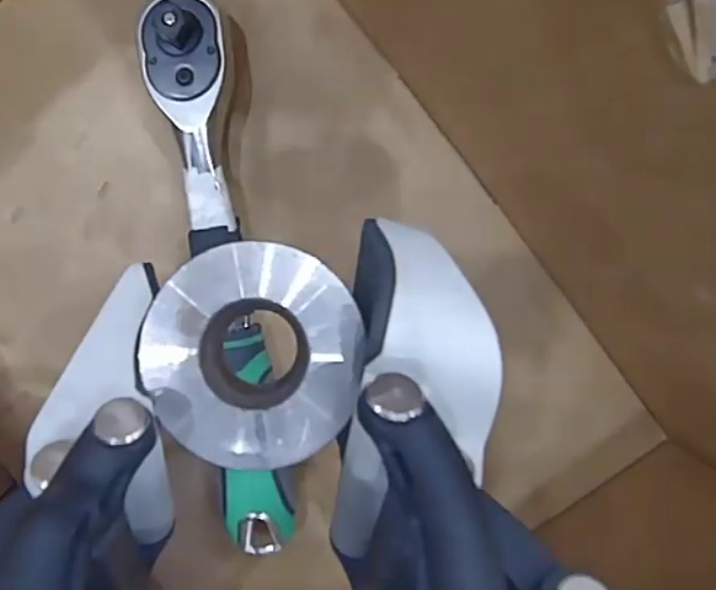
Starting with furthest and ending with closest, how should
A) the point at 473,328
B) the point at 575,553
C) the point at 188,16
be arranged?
the point at 575,553 > the point at 188,16 > the point at 473,328

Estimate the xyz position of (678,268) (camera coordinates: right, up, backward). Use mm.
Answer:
(71, 5, -140)

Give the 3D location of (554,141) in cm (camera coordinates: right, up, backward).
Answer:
(4.7, 3.6, -14.6)

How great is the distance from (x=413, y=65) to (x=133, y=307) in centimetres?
12.8

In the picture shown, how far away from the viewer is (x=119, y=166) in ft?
0.680

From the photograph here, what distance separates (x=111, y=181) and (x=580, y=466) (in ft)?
0.688

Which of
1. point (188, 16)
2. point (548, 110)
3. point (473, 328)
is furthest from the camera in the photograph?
point (188, 16)

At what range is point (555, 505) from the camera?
25.0 centimetres

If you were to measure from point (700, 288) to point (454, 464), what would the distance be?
8.7 cm

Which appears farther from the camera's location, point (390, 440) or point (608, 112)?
point (608, 112)

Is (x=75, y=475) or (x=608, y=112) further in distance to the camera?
(x=608, y=112)

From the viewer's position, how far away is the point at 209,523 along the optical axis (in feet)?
0.787

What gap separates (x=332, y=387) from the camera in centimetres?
10.4

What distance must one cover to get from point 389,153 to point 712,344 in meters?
0.114

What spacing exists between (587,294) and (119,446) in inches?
6.60

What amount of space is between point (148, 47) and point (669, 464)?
0.240 m

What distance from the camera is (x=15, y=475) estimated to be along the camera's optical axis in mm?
229

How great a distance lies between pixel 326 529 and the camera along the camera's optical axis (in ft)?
0.800

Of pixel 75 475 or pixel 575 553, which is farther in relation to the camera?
pixel 575 553

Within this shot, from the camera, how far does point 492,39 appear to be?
0.132 meters

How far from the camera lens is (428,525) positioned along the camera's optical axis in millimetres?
77

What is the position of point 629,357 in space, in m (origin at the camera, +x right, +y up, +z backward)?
(0.092, -0.022, -0.218)

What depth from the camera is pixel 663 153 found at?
0.111 meters
